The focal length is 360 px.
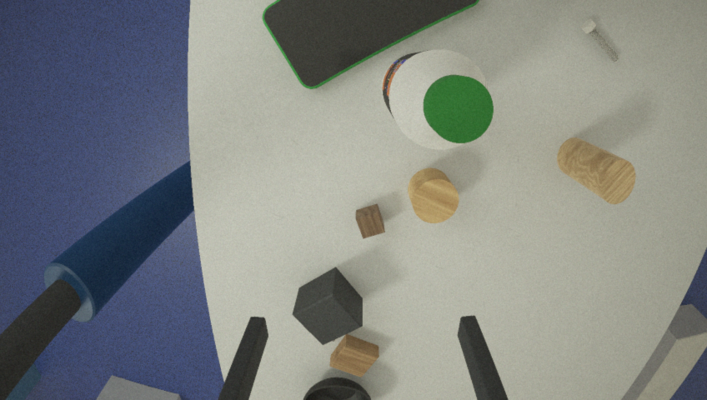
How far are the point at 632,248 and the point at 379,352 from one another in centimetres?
31.2

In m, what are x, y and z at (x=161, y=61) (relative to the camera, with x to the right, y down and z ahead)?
(-0.535, -0.386, 0.857)

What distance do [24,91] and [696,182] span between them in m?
1.722

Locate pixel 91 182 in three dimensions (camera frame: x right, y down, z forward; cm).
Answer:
(-88.3, -5.8, 99.5)

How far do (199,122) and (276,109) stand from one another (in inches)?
2.72

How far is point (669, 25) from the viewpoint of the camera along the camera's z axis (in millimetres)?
231

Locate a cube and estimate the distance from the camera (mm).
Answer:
(369, 221), 292 mm

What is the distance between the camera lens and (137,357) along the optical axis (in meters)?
1.298

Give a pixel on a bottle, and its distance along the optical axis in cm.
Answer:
(441, 102), 14.8 cm

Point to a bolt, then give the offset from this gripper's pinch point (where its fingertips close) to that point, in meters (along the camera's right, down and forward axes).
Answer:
(599,39), offset (0.207, -0.183, 0.114)

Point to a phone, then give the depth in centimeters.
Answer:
(348, 31), 24.8 centimeters

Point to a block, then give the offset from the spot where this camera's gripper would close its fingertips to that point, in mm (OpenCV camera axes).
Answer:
(354, 356), offset (-2, 116, 225)

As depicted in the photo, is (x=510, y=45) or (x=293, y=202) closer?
(x=510, y=45)

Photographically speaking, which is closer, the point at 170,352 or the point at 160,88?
the point at 160,88

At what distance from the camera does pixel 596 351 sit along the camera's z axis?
0.380m

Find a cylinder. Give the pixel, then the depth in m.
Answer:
(433, 196), 0.272 m

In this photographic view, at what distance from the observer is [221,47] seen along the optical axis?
0.259 metres

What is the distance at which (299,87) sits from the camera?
10.70 inches

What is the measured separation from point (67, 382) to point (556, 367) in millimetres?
2373

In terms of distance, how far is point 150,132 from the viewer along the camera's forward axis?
0.933m

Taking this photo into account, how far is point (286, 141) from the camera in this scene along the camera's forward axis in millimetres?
288

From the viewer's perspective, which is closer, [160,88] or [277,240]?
[277,240]

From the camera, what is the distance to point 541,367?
0.387m
